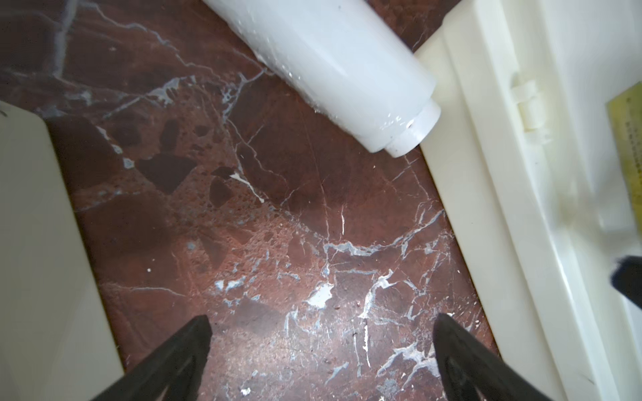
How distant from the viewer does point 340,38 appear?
115 mm

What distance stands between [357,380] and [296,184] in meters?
0.150

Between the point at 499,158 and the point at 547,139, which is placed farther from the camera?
the point at 499,158

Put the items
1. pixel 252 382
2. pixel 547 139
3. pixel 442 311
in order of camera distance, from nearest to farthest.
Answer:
pixel 547 139 < pixel 252 382 < pixel 442 311

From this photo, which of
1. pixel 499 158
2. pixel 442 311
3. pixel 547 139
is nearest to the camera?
pixel 547 139

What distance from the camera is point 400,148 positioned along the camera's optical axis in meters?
0.140

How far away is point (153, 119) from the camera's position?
0.451 feet

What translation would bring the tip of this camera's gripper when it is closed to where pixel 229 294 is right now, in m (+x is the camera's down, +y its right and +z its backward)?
(0.009, -0.060, -0.056)

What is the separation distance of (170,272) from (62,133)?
9.5 cm

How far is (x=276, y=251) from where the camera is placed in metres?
0.158

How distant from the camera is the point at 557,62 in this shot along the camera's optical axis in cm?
9.9

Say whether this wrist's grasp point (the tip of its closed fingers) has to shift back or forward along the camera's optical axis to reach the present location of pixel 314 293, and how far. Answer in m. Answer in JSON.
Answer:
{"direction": "forward", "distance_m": 0.070}

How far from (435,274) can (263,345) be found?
0.147 meters

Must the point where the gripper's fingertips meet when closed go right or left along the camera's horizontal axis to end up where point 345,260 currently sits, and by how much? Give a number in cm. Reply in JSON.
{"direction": "right", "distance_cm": 2.0}

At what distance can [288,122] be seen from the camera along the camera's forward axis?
0.517 feet

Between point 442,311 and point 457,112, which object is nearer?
point 457,112

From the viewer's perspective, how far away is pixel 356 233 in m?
0.173

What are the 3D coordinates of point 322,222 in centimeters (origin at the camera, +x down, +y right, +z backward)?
(1.6, 0.2, -16.6)

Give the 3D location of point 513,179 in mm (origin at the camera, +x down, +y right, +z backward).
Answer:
(-11, 116, -134)

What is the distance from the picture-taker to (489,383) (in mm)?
64

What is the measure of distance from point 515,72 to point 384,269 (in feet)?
0.455

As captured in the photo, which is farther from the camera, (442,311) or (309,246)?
(442,311)

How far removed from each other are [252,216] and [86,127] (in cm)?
10.5

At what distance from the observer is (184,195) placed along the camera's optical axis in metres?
0.143

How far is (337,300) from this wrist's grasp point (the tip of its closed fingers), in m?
0.079

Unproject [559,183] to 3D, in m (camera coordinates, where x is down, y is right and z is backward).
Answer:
(-0.008, 0.127, -0.118)

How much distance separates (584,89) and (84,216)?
0.862 ft
